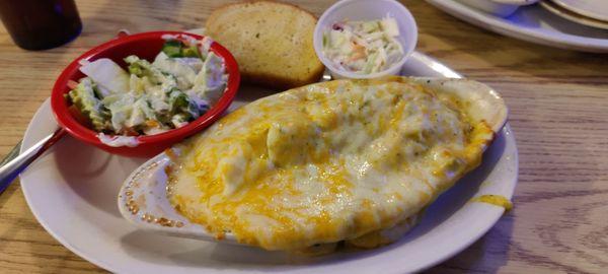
* **farther from viewpoint the orange melted cheddar cheese at (326,162) vs pixel (259,42):** pixel (259,42)
* **pixel (368,221) observed depth:** 38.5 centimeters
* **pixel (90,205) camera depth:** 44.6 centimeters
* **depth to pixel (423,142):** 41.3 centimeters
* **estimated 3D distance, pixel (90,205) to the orange melted cheddar cheese at (326,162):** 15.8 centimeters
